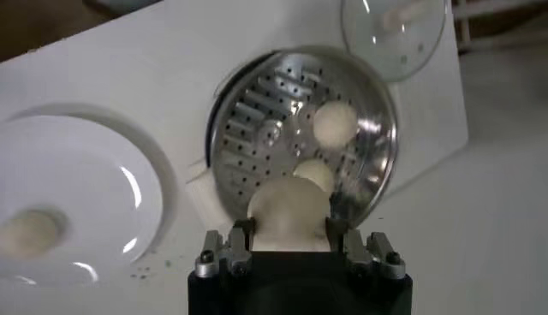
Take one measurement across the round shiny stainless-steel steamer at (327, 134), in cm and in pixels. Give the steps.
Actual size ~ 29.2 cm
Edge pixels: (209, 128), (397, 139)
Apparent size = sqrt((397 - 209)**2 + (139 - 128)**2) = 188 px
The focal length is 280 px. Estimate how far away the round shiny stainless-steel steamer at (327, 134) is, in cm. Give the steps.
Depth = focal length * actual size / apparent size = 280 * 29.2 / 188 = 43.5 cm
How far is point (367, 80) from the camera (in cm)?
42.1
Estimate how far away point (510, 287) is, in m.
0.451
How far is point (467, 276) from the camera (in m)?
0.491
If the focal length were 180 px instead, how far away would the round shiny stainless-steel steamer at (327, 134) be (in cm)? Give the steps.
Depth = focal length * actual size / apparent size = 180 * 29.2 / 188 = 28.0 cm
